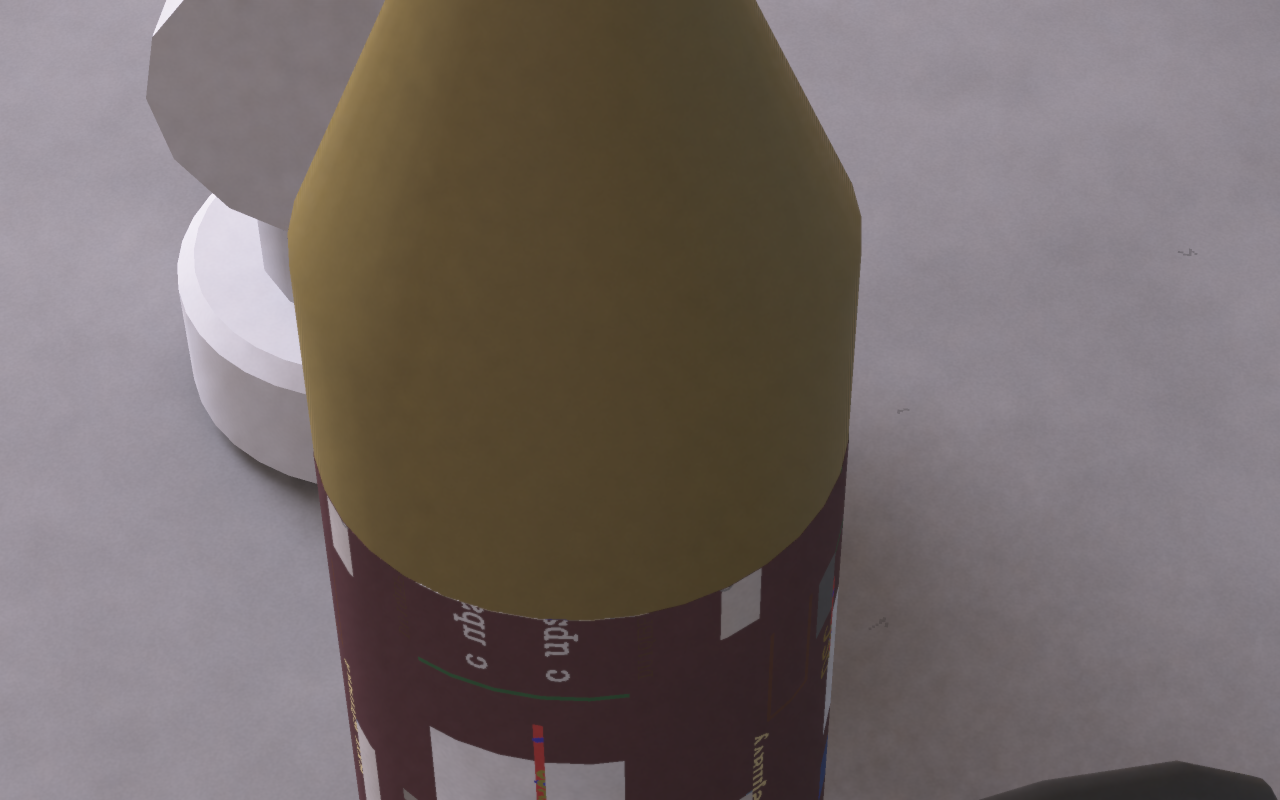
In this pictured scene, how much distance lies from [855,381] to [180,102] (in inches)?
6.67

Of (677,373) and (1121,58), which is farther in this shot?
(1121,58)

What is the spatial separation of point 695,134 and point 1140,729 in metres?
0.248

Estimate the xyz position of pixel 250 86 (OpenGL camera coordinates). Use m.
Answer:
(-0.073, 0.059, -0.508)

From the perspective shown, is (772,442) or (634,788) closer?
(772,442)

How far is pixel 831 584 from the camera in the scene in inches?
15.43

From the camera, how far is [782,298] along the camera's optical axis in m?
0.338

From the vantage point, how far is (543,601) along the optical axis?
1.167 ft

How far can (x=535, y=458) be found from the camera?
0.336 metres

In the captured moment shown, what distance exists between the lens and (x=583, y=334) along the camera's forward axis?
32.8 cm

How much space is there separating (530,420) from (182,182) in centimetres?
33.6

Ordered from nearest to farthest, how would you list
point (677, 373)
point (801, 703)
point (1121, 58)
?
point (677, 373) < point (801, 703) < point (1121, 58)

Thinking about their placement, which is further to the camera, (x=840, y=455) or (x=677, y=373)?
(x=840, y=455)

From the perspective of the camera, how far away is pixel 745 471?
13.70 inches

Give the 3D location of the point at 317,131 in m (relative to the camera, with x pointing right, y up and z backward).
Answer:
(-0.061, 0.051, -0.514)

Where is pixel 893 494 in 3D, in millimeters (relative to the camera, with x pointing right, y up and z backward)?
(54, -20, -577)

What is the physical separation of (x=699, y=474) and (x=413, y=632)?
5.3 centimetres

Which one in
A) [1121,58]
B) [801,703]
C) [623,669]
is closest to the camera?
[623,669]

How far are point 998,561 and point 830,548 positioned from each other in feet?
0.611

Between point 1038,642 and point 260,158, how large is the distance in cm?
18.3

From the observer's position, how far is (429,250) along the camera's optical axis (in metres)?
0.329

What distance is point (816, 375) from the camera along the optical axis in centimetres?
34.9

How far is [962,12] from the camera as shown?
0.695 m
